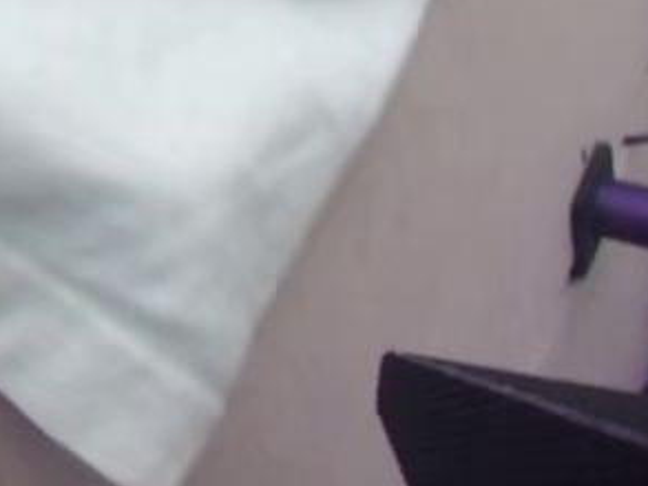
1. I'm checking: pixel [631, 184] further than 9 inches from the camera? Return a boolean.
true
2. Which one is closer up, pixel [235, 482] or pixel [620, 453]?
pixel [620, 453]
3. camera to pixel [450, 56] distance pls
approx. 8.3 inches
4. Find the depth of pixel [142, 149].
approx. 4.5 inches
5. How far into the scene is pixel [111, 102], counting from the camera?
approx. 4.5 inches
